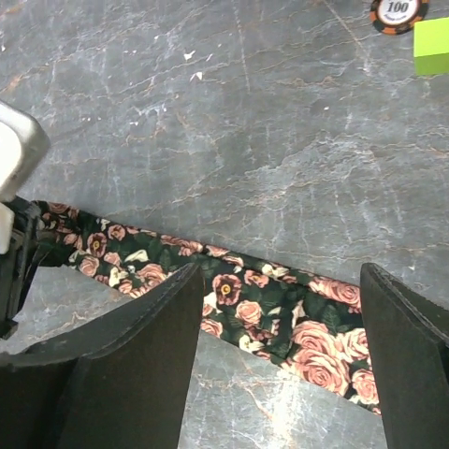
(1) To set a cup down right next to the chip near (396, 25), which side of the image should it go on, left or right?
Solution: right
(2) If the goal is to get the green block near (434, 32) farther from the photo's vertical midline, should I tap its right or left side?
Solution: left
